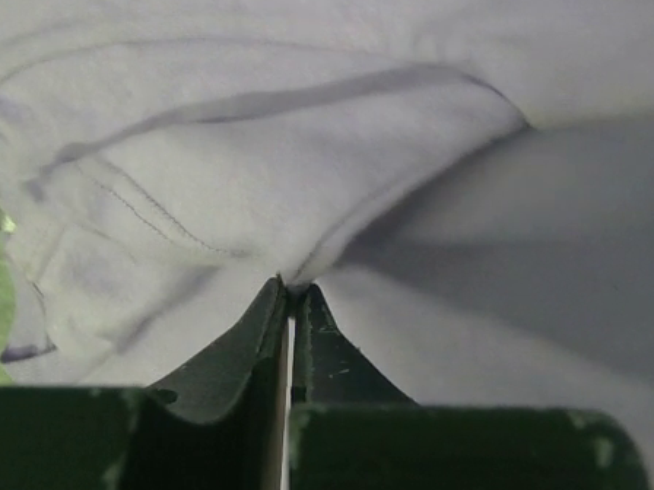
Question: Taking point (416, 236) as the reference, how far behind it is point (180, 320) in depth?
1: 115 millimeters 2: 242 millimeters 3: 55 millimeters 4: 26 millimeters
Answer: 3

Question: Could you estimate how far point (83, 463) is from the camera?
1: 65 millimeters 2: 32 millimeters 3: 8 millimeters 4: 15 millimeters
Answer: 2

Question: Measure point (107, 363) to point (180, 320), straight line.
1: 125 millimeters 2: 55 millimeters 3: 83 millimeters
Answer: 2

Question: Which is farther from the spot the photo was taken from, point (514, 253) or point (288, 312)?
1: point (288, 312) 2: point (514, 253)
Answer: 2

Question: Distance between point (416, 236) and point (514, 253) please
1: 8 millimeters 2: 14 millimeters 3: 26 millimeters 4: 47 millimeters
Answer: 3

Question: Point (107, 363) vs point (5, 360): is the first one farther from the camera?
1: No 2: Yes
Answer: 1

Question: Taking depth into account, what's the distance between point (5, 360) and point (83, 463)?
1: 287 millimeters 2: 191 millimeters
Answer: 1

